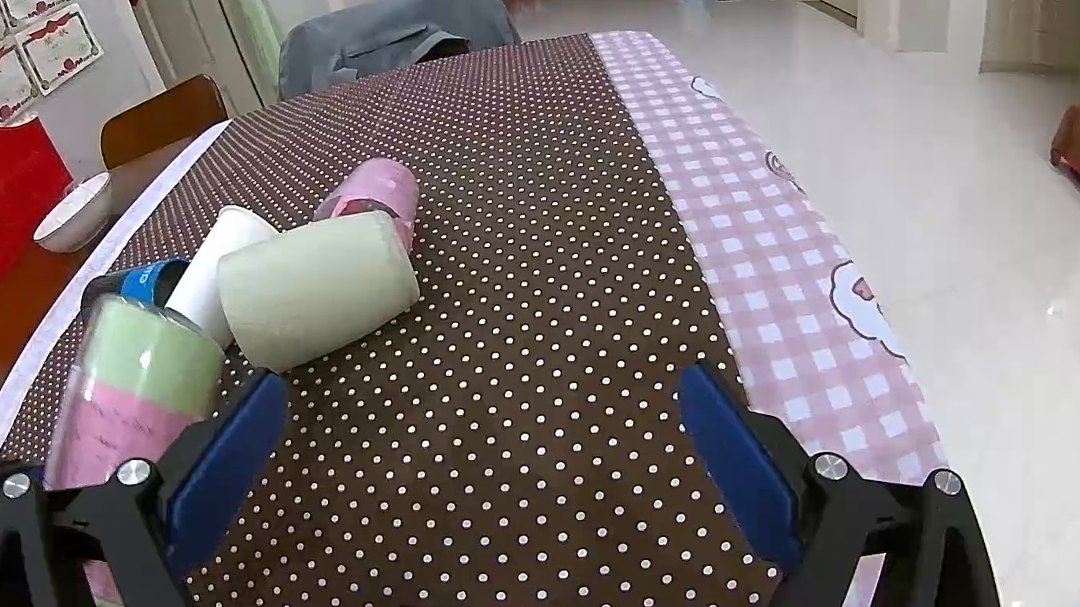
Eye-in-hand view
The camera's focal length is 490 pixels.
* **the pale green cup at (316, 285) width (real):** 2.8 inches.
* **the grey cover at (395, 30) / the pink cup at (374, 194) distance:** 28.0 inches.
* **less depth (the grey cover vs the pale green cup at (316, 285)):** The pale green cup.
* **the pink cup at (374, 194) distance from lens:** 12.1 inches.
